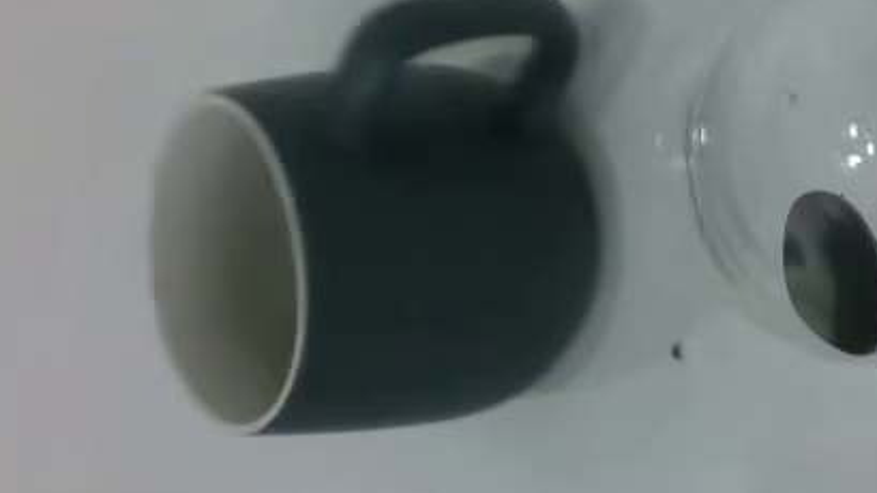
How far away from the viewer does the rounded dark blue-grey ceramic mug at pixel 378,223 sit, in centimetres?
28.9 cm
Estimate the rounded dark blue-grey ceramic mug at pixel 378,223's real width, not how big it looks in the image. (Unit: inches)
4.4 in
